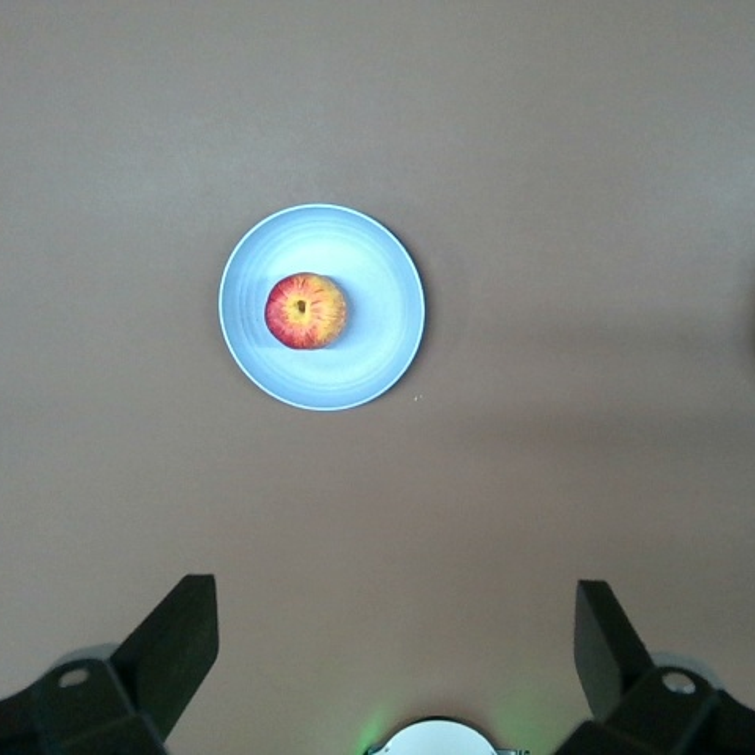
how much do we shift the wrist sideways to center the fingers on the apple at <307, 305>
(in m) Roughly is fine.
left: 0.11 metres
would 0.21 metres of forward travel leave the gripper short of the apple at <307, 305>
yes
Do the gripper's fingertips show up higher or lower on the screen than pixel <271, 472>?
lower
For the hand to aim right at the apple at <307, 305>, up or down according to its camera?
up
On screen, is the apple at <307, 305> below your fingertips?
no
